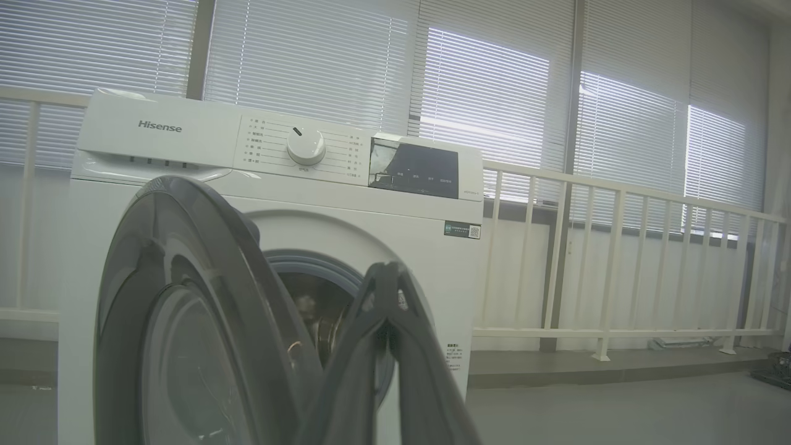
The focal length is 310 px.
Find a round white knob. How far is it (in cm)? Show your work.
Location: (306, 139)
Opposite edges: (287, 146), (324, 146)
Apparent size = 324 − 287 = 37 px
Real size ≈ 5.3 cm
Depth = focal length × real size ÷ apparent size = 310 × 5.3 ÷ 37 = 44.4 cm
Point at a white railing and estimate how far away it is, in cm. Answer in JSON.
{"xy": [665, 323], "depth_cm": 167.2}
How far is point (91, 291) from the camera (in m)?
0.385
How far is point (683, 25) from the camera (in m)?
1.783
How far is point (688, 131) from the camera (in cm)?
179.6
